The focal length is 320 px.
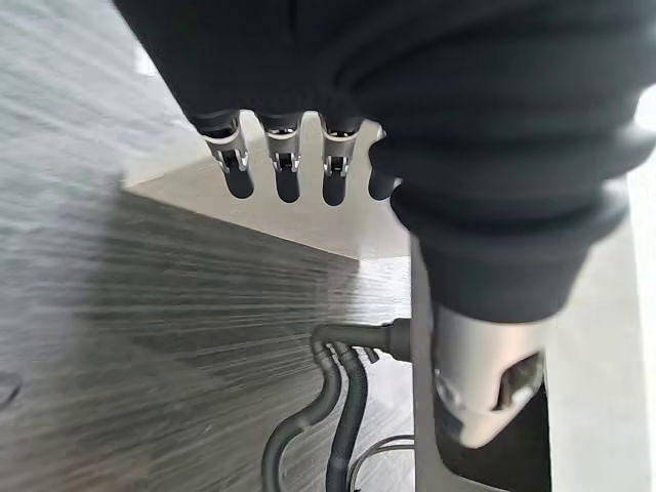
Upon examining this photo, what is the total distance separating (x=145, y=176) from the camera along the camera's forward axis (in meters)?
0.602

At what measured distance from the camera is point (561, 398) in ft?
0.741

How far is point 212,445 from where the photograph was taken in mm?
771

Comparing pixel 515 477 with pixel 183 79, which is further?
pixel 515 477

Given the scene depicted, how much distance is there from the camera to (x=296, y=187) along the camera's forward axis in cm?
18.1

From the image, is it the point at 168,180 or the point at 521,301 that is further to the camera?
the point at 168,180

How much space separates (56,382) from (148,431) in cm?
20.3

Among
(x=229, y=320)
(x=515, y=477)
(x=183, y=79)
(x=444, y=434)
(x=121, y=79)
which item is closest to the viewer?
(x=183, y=79)

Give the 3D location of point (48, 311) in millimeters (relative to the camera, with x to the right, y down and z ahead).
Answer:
(-470, 77, 529)

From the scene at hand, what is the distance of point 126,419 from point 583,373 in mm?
733

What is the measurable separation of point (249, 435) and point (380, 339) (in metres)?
0.522

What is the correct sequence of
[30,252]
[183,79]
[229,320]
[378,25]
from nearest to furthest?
1. [378,25]
2. [183,79]
3. [30,252]
4. [229,320]

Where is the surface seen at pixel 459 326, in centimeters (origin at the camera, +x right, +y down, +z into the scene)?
(3.0, 1.4, 7.4)

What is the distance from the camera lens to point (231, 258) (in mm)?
836

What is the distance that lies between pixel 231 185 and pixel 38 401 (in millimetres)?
605

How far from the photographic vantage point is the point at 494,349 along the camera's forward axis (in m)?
0.072

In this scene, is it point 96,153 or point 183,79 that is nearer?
point 183,79

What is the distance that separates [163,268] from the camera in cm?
69.3

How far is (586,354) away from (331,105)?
0.253 meters

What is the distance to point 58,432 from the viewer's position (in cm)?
52.9

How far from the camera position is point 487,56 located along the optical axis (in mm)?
42

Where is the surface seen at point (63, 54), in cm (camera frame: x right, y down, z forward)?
(-47.4, -37.0, 55.5)

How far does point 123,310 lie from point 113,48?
0.515 meters
